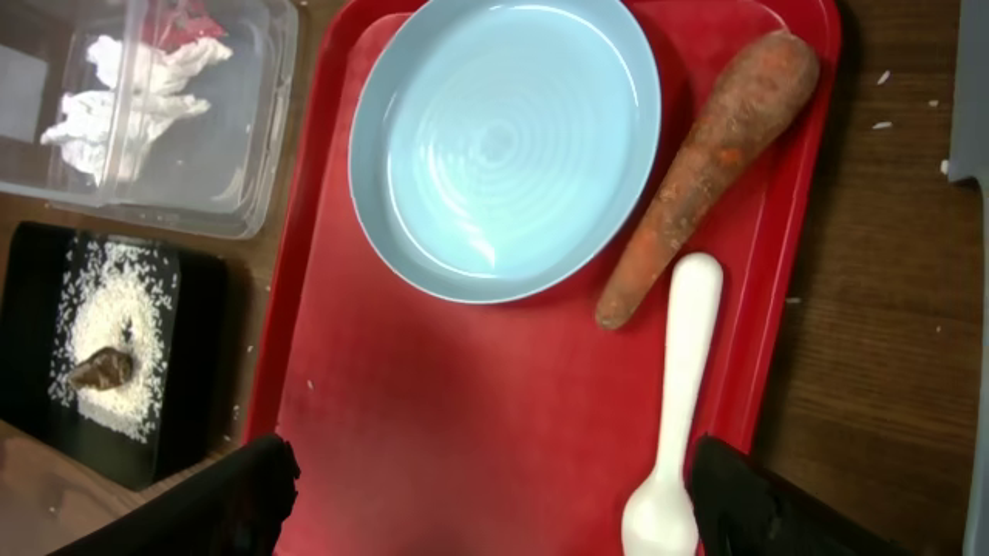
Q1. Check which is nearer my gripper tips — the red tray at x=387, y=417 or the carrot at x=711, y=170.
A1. carrot

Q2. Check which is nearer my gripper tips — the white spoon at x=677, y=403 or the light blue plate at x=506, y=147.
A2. white spoon

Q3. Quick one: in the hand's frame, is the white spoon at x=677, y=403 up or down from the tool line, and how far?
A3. 7.8 cm down

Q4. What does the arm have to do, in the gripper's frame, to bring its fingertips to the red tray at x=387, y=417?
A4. 6.5 cm left, then 13.8 cm down, then 17.5 cm forward

